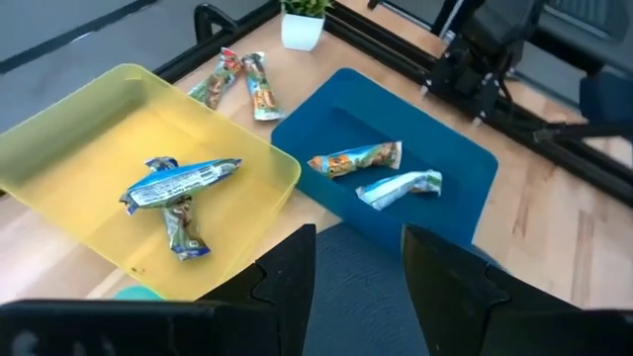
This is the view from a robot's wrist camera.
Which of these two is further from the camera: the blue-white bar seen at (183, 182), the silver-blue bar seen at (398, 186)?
The silver-blue bar is the more distant one.

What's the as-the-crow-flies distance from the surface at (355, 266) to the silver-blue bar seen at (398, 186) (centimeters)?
Close to 11.8 centimeters.

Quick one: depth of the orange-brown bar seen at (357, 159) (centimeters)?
About 42.5 centimeters.

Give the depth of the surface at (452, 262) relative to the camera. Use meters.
Depth: 0.074 meters.

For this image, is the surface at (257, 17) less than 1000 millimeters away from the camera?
Yes.

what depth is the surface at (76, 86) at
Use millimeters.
1467 millimeters.

